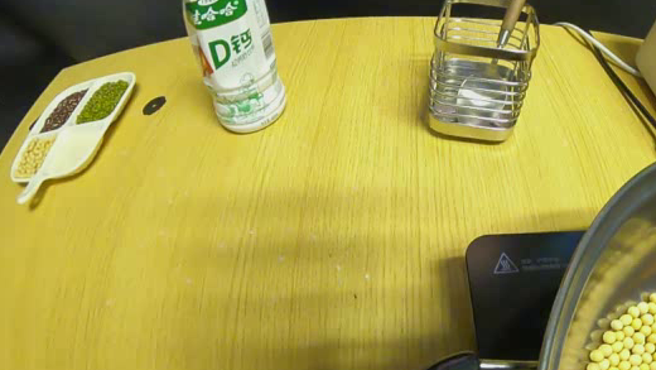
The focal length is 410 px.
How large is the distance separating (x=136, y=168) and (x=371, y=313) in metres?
0.273

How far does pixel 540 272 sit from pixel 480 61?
0.578 feet

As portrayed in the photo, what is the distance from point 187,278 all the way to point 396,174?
0.589 feet

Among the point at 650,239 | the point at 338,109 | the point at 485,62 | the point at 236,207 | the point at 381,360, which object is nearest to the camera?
the point at 650,239

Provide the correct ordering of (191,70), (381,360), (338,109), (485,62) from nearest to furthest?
(381,360)
(485,62)
(338,109)
(191,70)

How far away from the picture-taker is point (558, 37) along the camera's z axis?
16.33 inches

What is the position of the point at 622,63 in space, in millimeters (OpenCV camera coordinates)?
(319, -173, 355)

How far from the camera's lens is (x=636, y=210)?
0.429 feet

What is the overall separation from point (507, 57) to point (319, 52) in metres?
0.246

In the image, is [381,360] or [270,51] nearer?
[381,360]

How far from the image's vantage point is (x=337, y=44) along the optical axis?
0.446m

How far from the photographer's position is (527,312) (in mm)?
167

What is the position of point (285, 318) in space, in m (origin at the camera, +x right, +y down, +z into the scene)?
(-0.031, 0.093, 0.244)

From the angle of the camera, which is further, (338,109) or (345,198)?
(338,109)

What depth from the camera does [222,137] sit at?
1.205ft

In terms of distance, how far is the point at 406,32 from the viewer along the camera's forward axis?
1.472ft

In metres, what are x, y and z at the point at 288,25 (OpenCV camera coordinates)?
(-0.068, -0.233, 0.498)

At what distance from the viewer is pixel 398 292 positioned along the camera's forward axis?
24.2 cm

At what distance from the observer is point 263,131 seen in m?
0.362

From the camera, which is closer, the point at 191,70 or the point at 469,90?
the point at 469,90

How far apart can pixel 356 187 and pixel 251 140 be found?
0.116m

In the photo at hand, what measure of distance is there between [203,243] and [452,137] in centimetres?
21.9

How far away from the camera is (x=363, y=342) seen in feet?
0.734
